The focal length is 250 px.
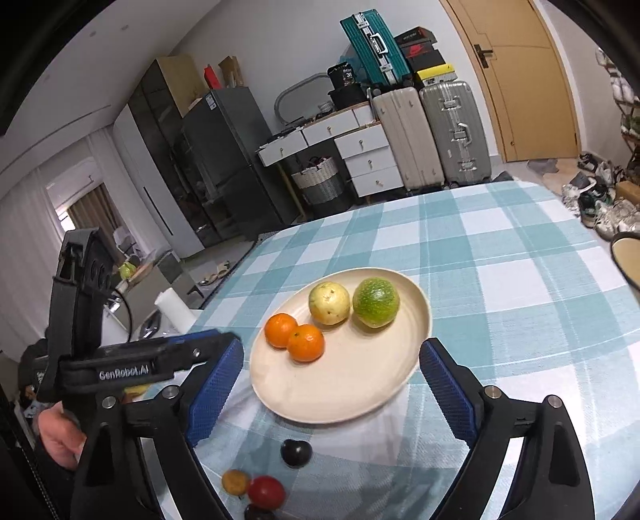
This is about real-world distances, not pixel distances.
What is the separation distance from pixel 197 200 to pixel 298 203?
1.233m

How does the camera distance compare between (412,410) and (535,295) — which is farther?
(535,295)

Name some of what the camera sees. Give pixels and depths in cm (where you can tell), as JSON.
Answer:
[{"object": "small red fruit", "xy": [266, 492]}, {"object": "dark plum", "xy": [296, 452], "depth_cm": 15.4}, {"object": "small orange fruit", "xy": [235, 481]}, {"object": "cream plate", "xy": [360, 384], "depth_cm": 20.5}]

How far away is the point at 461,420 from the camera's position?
6.6 cm

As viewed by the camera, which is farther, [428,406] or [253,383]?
[253,383]

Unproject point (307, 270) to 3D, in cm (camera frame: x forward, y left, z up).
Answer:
(41.8, 4.1, 1.2)

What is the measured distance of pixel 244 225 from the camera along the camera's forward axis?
2.198 metres

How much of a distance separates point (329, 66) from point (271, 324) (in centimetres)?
212.4

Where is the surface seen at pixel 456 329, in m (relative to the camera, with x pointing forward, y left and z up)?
(0.209, -0.118, -0.050)

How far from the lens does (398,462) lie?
137 millimetres

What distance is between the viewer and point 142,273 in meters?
1.020

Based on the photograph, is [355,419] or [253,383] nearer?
[355,419]

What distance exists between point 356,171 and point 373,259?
4.743 ft

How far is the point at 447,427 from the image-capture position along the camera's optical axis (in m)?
0.143

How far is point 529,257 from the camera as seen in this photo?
227 mm

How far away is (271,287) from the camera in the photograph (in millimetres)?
424

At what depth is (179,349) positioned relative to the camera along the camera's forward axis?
13.7 centimetres

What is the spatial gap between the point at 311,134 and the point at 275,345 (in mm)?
1633
